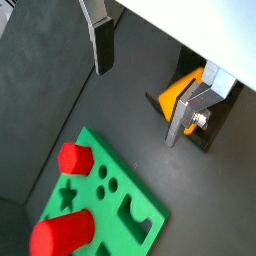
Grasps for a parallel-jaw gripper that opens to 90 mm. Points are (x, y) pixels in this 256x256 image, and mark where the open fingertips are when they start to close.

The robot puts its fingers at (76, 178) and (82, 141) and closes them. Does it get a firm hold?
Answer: Yes

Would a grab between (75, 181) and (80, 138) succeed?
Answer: Yes

